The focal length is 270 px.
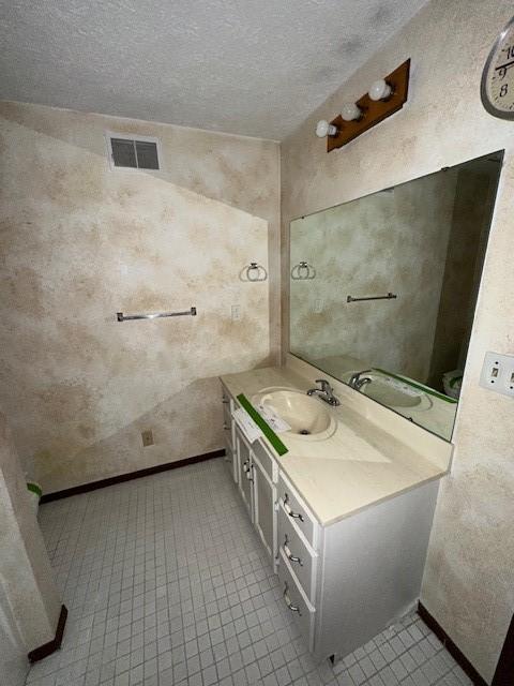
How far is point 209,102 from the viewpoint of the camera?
1.46 meters

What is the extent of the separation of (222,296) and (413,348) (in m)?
1.31

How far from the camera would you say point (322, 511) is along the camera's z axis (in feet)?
2.89

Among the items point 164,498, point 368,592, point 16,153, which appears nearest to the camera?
point 368,592

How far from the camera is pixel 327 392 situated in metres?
1.60

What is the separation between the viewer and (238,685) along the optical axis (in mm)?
1058

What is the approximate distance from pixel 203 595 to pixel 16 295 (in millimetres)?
1922

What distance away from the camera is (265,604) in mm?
1327

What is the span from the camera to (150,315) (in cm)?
185

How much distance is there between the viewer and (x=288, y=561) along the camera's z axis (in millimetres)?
1166

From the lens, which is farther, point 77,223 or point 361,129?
point 77,223

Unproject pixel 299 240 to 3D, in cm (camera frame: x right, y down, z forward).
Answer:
(30, -72, 192)

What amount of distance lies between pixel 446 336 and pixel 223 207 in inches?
62.0

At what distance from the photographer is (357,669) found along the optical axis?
1.10 meters

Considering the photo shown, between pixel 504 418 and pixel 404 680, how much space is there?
1122 mm

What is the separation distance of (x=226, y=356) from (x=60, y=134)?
165 centimetres

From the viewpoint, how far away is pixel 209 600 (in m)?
1.34

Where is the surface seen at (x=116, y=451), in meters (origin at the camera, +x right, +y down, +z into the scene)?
(-1.05, 0.81, 2.02)

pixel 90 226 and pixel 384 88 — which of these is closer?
pixel 384 88

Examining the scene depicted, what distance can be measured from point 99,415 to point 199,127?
202 cm

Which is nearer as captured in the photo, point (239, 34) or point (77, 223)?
point (239, 34)

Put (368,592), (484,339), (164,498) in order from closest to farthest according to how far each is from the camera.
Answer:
(484,339), (368,592), (164,498)

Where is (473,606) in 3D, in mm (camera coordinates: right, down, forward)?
(817, 990, 1024)
